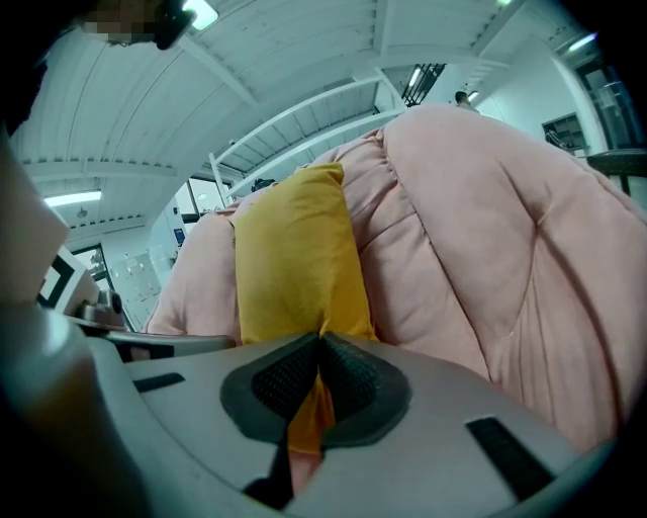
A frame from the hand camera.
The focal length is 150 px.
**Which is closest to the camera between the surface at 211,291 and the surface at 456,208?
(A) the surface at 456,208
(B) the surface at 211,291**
(A) the surface at 456,208

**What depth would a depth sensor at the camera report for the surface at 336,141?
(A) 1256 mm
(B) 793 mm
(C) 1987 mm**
(A) 1256 mm

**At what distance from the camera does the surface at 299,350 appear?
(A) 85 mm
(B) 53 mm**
(A) 85 mm

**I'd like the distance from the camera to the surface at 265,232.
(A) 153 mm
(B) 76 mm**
(A) 153 mm

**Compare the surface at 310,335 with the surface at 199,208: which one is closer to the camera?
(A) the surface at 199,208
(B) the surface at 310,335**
(B) the surface at 310,335

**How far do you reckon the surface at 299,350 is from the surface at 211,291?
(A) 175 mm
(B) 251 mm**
(B) 251 mm

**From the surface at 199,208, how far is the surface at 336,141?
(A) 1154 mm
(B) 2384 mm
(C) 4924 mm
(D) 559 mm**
(C) 4924 mm

